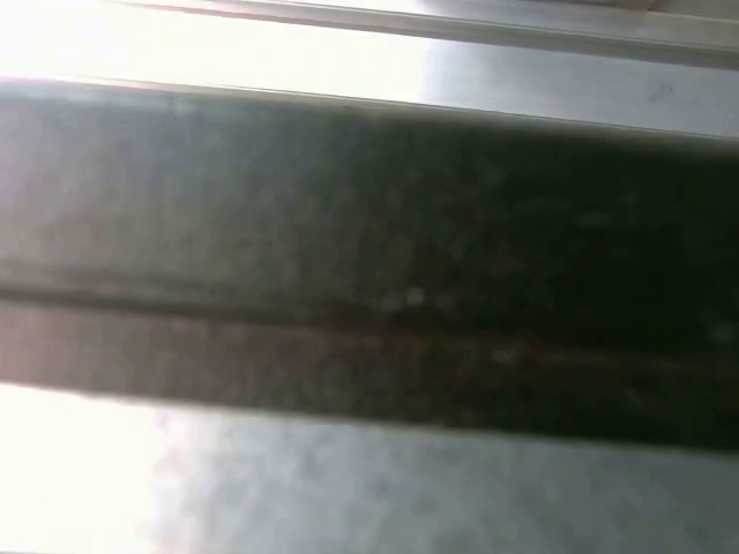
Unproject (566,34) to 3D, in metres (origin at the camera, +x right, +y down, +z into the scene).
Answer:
(0.086, -0.108, 0.196)

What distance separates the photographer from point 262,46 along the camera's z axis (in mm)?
194

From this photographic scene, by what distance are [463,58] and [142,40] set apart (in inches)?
5.40

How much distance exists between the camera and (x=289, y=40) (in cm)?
19.5

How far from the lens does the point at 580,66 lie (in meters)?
0.195

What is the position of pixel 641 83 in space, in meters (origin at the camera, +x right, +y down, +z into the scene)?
(0.118, -0.085, 0.195)

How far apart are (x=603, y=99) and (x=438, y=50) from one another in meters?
0.074

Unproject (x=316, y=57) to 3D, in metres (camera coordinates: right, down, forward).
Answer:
(-0.021, -0.096, 0.194)

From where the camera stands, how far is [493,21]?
196 mm

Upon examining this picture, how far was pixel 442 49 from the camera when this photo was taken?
7.69 inches

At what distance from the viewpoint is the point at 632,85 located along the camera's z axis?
0.638 ft

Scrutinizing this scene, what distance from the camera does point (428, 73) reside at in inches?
7.65

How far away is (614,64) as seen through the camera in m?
0.196

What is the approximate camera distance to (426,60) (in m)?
0.195
